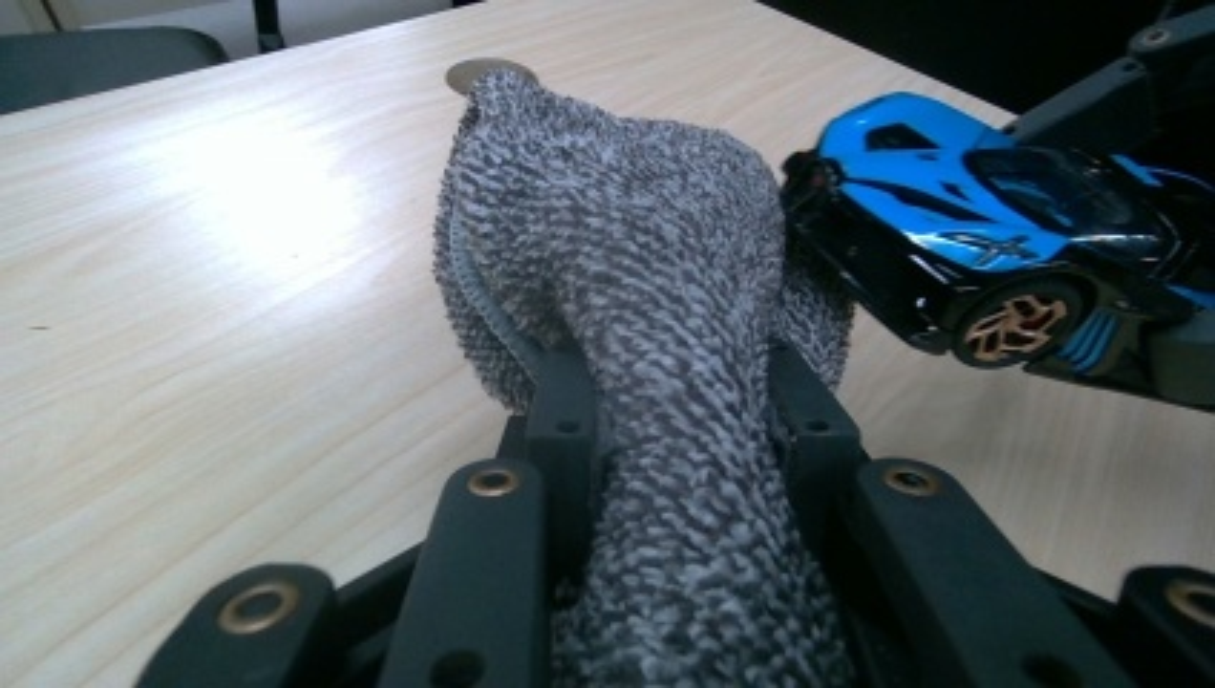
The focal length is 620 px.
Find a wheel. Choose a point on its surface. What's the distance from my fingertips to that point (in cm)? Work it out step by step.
Where the fingertips would meet: at (660, 385), depth ~ 11.4 cm
Wheel: at (1027, 313), depth ~ 11.0 cm
Forward = object depth - fingertip depth = 11.0 - 11.4 = -0.4 cm
Right of the fingertips ~ 6.5 cm
Down from the fingertips ~ -1.3 cm
Distance = sqrt(forward**2 + right**2 + down**2) = sqrt((-0.4)**2 + 6.5**2 + (-1.3)**2) = 6.6 cm
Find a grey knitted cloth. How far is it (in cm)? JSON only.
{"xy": [608, 236], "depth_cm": 8.5}
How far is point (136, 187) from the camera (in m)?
0.239
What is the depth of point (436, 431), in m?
0.188
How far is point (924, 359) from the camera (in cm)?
23.6
